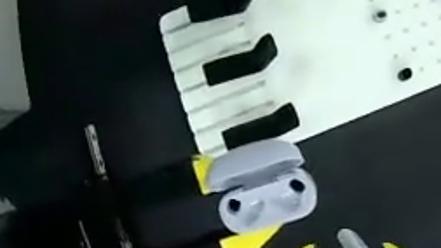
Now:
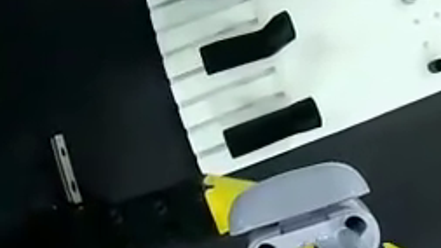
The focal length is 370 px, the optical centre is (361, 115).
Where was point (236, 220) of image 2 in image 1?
[213, 180]
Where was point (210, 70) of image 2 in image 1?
[211, 83]
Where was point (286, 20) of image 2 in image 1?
[270, 40]
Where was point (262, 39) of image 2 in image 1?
[253, 57]
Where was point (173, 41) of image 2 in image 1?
[182, 60]
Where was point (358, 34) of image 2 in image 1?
[334, 50]
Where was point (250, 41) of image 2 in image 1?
[243, 58]
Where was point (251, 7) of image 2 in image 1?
[245, 31]
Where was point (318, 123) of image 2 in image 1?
[296, 123]
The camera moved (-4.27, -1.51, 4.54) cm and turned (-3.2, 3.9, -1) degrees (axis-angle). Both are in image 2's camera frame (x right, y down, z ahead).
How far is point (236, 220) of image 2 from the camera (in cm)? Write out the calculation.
In image 1: (213, 180)
Lens distortion: too large to triangulate
Depth ≈ 11.1 cm
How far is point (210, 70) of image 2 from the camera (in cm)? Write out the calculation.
In image 1: (211, 83)
Lens distortion: too large to triangulate
Depth ≈ 23.3 cm
